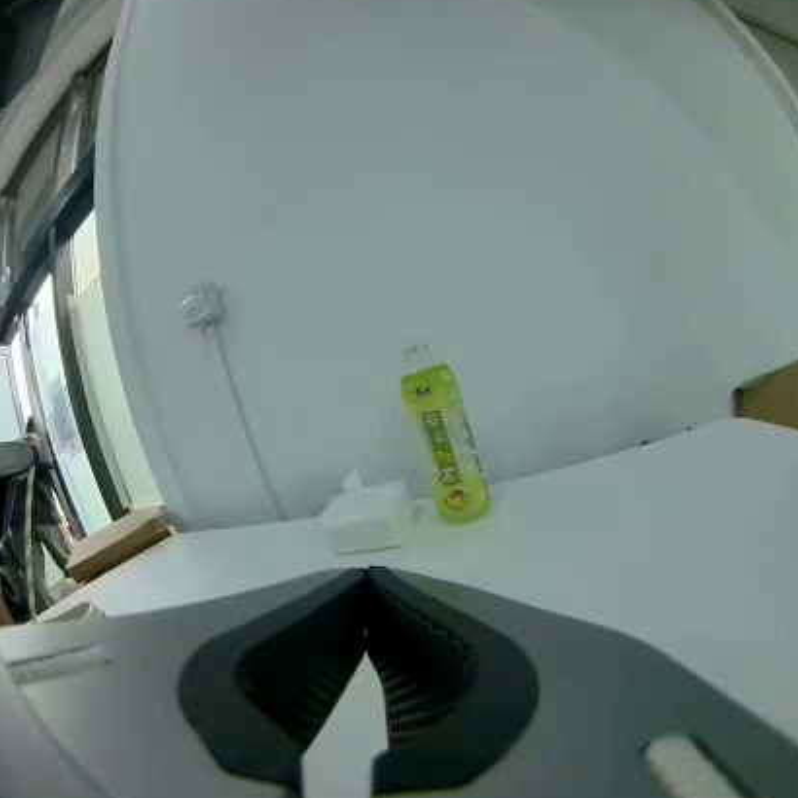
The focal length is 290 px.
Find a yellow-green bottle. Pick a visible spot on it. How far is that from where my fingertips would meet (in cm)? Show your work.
Where the fingertips would meet: at (350, 565), depth: about 10.7 cm
Yellow-green bottle: at (438, 440), depth: about 31.0 cm
Ahead = object depth - fingertip depth = 31.0 - 10.7 = 20.3 cm
Right of the fingertips: about 8.2 cm
Down from the fingertips: about -3.8 cm
Distance = sqrt(ahead^2 + right^2 + down^2) = sqrt(20.3^2 + 8.2^2 + (-3.8)^2) = 22.2 cm
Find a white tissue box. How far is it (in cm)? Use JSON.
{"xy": [366, 514], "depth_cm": 32.9}
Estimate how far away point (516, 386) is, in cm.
49.3
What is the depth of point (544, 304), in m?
0.454
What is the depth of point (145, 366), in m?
0.691
